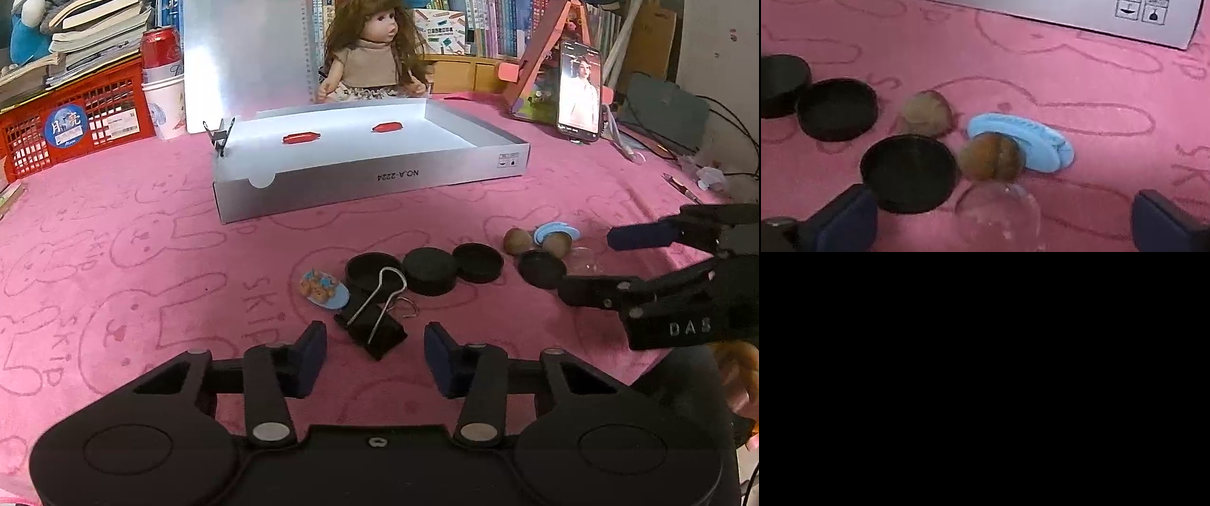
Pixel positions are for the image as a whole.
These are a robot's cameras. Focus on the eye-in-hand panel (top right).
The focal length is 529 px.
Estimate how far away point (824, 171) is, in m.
0.183
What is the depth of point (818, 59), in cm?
24.2
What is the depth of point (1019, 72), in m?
0.248
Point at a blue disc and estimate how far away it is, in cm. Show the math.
Location: (1026, 143)
Opposite edges: (972, 117), (1072, 164)
Apparent span = √((1072 - 972)² + (164 - 117)²) = 110 px
Actual span ≈ 4.1 cm
Depth = focal length × actual span / apparent span = 529 × 4.1 / 110 = 19.7 cm
